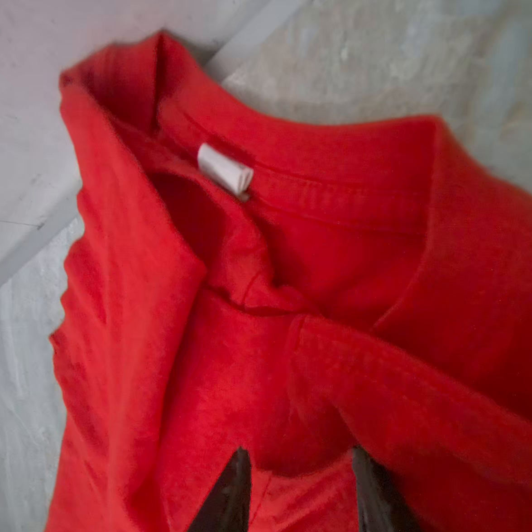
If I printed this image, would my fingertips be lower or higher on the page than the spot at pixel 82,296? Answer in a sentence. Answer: In the image, the fingertips appear lower than the spot at pixel 82,296.
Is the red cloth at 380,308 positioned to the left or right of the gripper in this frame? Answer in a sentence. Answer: To bring the tool in line with the red cloth at 380,308, nudge it right.
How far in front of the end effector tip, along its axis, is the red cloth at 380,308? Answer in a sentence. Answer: The approach-axis offset between the TCP and the red cloth at 380,308 is 19 mm.
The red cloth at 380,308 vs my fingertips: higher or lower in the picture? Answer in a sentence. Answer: In the picture, the red cloth at 380,308 appears higher than the fingertips.
